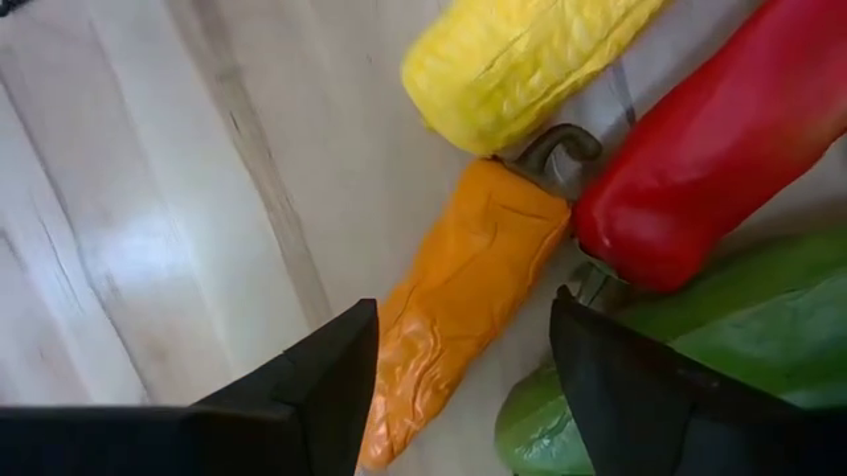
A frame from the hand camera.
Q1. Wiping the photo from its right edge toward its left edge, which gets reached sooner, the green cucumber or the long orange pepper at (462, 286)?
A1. the green cucumber

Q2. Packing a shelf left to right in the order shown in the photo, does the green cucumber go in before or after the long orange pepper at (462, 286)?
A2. after

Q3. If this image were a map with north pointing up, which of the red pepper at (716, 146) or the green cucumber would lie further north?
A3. the red pepper

